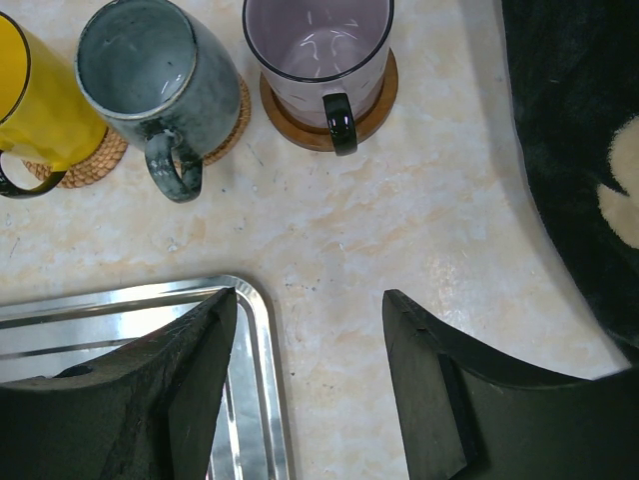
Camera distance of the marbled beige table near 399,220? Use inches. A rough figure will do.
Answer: 12
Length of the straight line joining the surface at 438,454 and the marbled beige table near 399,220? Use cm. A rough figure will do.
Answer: 23
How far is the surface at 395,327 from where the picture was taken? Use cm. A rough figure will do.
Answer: 13
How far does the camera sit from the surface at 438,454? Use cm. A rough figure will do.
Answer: 9
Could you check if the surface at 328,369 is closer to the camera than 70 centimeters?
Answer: yep
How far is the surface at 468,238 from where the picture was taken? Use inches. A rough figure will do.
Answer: 12
